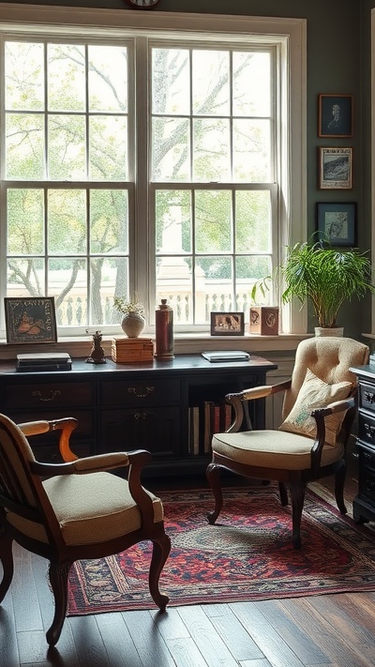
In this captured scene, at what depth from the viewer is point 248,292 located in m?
6.09

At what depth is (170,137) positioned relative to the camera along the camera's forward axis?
5897 mm

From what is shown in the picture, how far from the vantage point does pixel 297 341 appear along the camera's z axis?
5.97m

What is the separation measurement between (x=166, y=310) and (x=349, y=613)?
249 centimetres

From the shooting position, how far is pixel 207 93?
5929 mm

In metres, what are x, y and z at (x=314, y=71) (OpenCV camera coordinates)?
(0.87, -1.80, 5.93)

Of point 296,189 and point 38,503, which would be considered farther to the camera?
point 296,189

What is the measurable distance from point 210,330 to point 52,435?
4.30ft

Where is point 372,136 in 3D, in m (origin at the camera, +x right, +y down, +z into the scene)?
(1.23, -1.31, 5.77)

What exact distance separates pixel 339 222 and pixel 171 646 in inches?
136

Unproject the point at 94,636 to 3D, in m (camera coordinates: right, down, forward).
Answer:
(-0.36, 1.17, 3.45)

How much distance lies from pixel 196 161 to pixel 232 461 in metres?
2.25

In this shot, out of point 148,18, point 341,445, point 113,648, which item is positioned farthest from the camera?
point 148,18

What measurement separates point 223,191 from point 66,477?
2.71 meters

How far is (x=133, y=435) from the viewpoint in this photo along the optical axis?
536cm

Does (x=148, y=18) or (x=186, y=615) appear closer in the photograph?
(x=186, y=615)

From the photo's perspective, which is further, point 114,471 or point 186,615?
point 114,471

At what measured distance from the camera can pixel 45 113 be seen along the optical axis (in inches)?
224

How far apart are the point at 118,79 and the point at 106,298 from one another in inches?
57.7

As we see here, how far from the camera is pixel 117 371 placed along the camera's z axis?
17.1ft

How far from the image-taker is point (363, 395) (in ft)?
15.3

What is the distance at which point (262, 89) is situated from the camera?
6005 mm

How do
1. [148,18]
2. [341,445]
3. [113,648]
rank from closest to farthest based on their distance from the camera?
[113,648] < [341,445] < [148,18]
